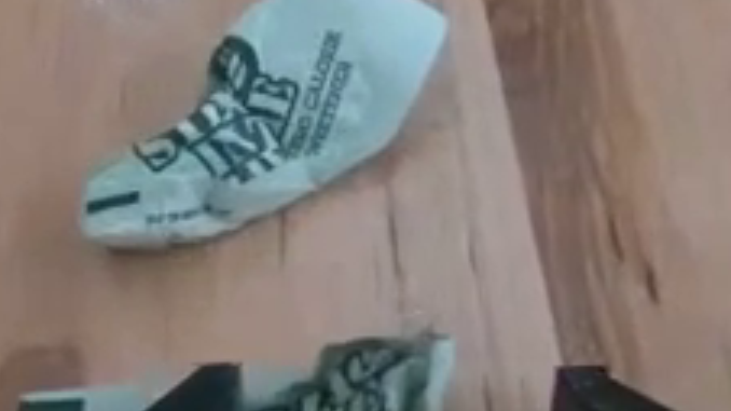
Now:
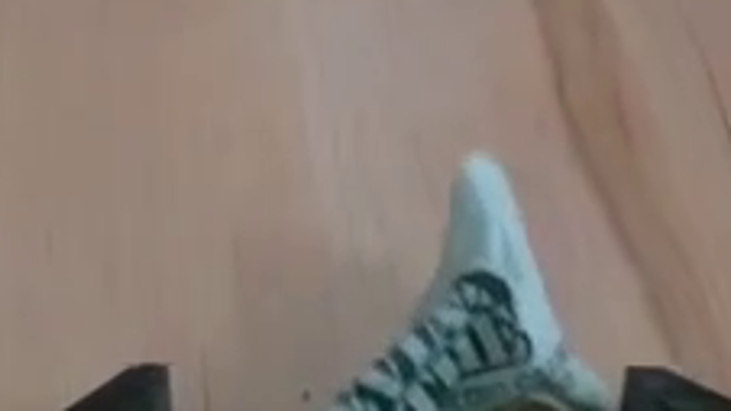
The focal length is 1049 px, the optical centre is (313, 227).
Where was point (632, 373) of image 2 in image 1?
on the gripper
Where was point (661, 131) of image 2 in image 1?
out of view
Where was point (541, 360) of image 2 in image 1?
out of view
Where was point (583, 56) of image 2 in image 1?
out of view
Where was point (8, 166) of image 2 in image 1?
out of view
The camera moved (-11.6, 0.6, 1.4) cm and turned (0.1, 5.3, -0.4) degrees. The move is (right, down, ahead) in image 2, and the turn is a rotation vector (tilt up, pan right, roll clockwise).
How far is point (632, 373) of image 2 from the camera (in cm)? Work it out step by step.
Match in image 1: it moves with the camera, so can't triangulate
Estimated depth ≈ 10.5 cm
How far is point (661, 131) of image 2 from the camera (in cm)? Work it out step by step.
Match in image 1: out of view, so can't triangulate
Estimated depth ≈ 13.1 cm
